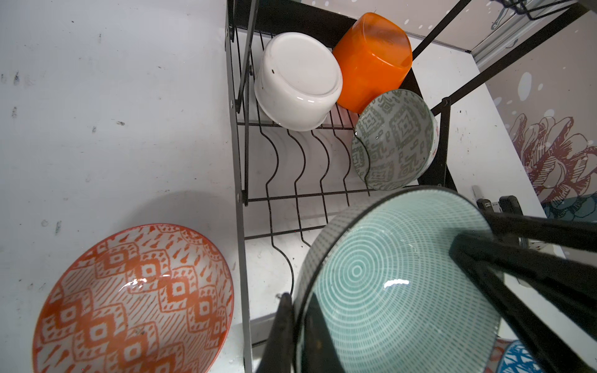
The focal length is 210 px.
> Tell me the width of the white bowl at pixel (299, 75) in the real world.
9.4 cm.
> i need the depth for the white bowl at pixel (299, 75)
24.0 cm.
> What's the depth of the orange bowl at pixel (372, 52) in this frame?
25.9 cm.
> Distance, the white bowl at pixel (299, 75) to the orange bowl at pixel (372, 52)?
9.8 cm.
